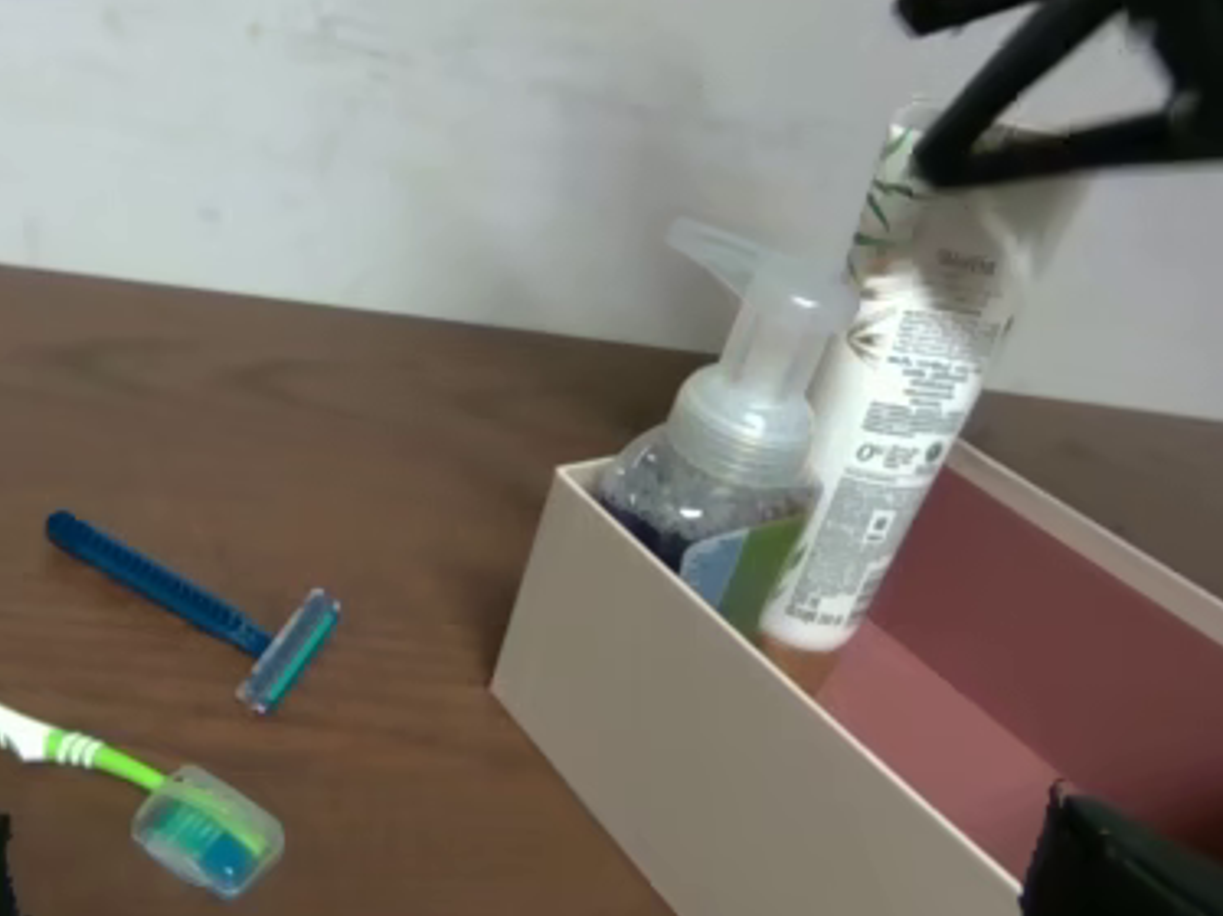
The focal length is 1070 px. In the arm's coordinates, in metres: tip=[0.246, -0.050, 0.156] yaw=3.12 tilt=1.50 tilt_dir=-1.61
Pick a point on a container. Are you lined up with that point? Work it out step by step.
Container: pixel (757, 744)
Spot straight below the gripper: below the picture
Error right in the picture ≈ 0.094 m
Error up in the picture ≈ 0.138 m
Picture right, in the arm's axes = (cos(yaw), sin(yaw)) = (cos(3.12), sin(3.12)) = (-1.000, 0.022)
Picture up, in the arm's axes = (-sin(yaw), cos(yaw)) = (-0.022, -1.000)
Move = error right × picture right + error up × picture up = 0.094 × (-1.000, 0.022) + 0.138 × (-0.022, -1.000) = (-0.097, -0.136) m
Target = tip + move = (0.246, -0.050) + (-0.097, -0.136) = (0.149, -0.186) m
Length of the move = √((-0.097)² + (-0.136)²) = 0.167 m
Lined up (within 0.02 m)? 0.167 ≥ 0.02, so no
